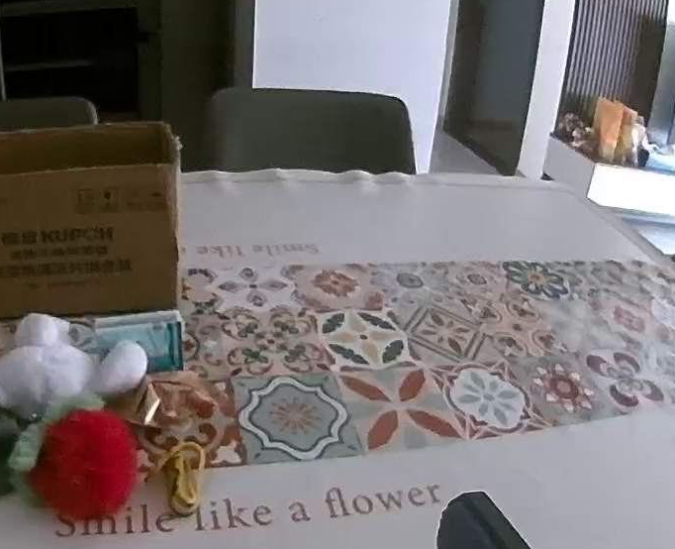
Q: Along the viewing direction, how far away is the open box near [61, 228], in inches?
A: Estimated at 19.7 in.
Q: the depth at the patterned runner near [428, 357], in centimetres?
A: About 57.9 cm from the camera.
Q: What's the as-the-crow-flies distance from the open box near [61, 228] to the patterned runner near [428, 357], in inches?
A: Approximately 14.2 in.
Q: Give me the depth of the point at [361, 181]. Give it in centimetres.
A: Roughly 96.1 cm.
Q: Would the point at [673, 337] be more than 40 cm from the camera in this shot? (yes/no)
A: Yes.
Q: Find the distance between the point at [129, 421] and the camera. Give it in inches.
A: Close to 16.5 in.
